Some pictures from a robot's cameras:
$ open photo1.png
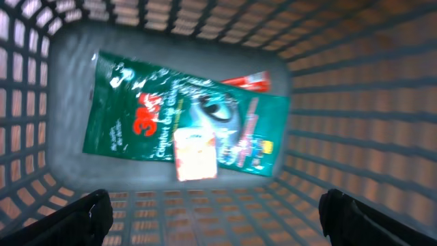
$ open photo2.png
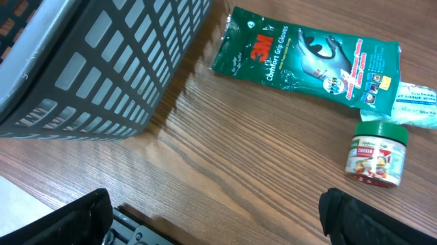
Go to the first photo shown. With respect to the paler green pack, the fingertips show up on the right side of the frame.
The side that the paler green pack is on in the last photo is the right.
